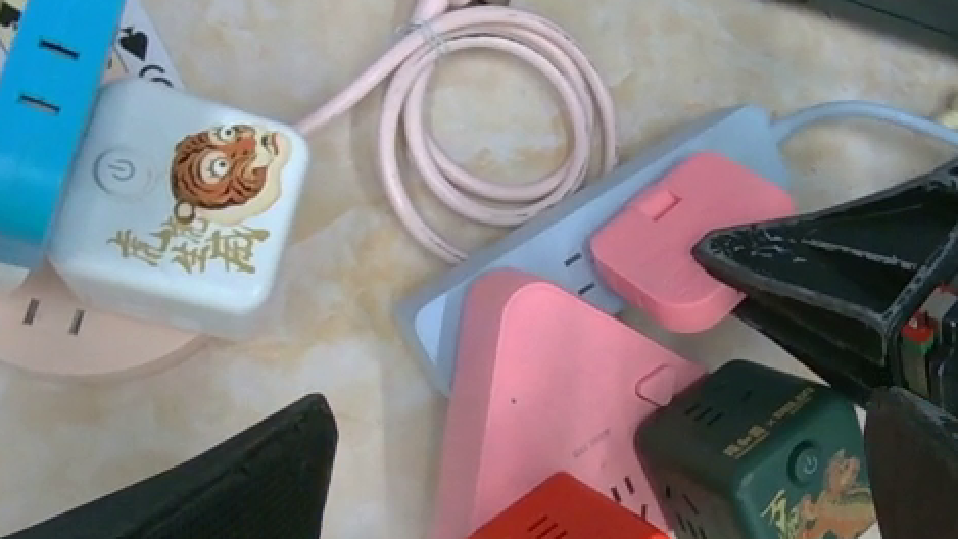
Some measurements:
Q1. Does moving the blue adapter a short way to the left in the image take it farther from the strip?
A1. Yes

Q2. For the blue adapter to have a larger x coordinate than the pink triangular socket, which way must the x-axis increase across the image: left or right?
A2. Left

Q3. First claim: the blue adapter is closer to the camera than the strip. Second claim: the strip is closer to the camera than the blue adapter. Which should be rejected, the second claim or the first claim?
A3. The second claim

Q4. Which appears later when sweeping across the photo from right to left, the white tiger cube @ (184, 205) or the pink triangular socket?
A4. The white tiger cube

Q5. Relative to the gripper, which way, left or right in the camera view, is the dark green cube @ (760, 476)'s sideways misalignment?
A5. Right

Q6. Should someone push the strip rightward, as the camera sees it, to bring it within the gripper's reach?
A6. Yes

